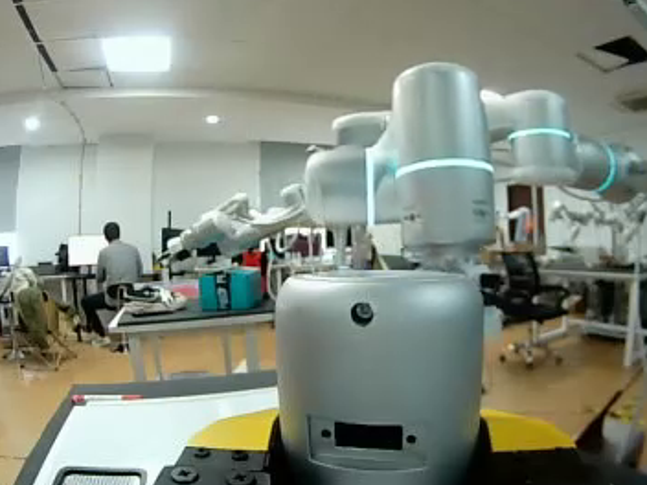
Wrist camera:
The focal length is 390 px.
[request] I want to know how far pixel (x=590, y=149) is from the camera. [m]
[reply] 0.65 metres
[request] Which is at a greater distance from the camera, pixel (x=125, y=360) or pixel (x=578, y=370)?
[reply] pixel (x=125, y=360)
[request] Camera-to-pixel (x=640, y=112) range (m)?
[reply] 3.34 metres
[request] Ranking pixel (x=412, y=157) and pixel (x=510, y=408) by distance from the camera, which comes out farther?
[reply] pixel (x=510, y=408)
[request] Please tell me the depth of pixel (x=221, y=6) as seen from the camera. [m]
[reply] 2.31 metres
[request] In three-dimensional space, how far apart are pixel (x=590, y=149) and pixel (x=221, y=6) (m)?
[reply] 2.56 metres
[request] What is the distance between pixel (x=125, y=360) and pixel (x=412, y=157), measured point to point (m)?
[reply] 3.70 metres
